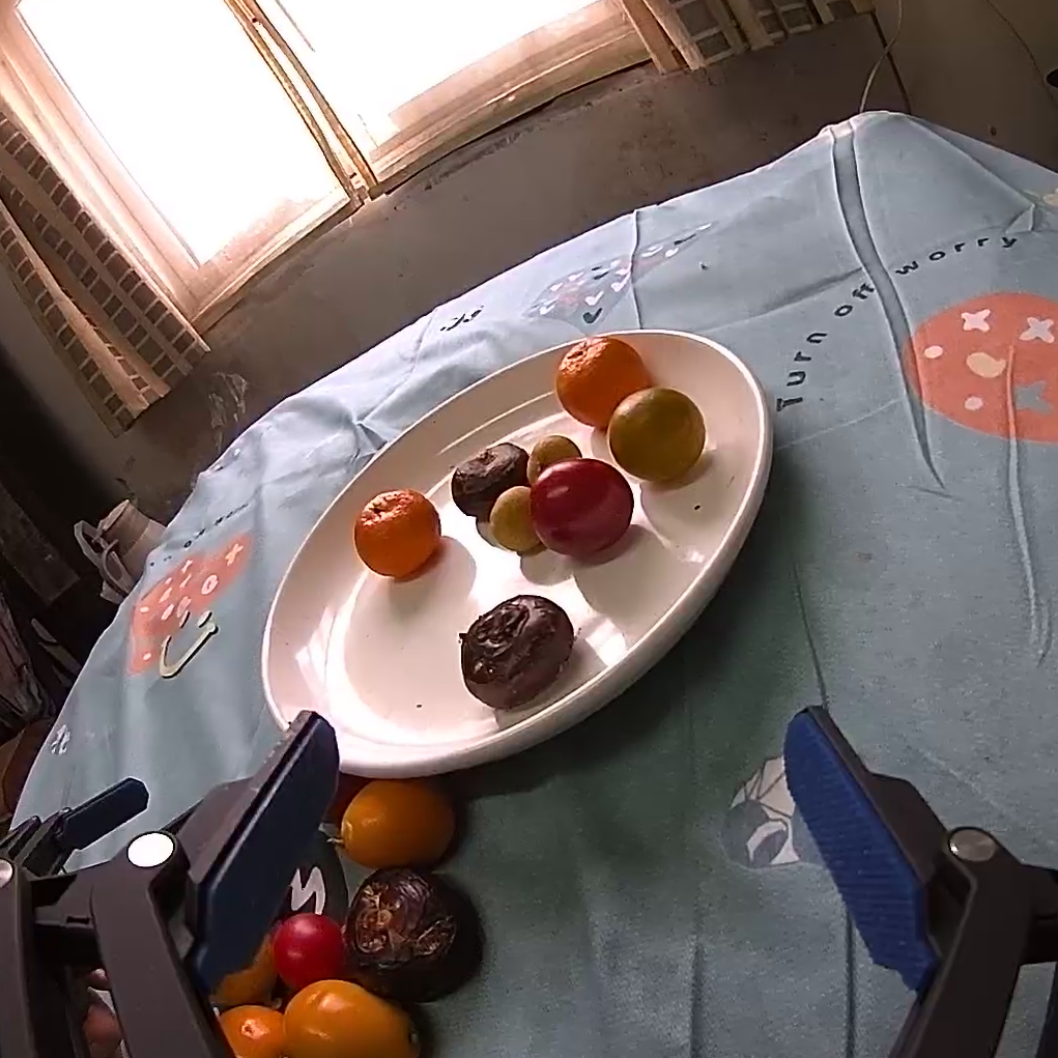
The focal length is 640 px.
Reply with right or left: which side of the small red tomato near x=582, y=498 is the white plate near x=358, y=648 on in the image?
left
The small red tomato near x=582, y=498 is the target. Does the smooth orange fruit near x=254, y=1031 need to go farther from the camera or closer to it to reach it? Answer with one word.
farther
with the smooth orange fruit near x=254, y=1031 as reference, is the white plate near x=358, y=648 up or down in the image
up
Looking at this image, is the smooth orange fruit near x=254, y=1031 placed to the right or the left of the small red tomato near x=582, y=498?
left
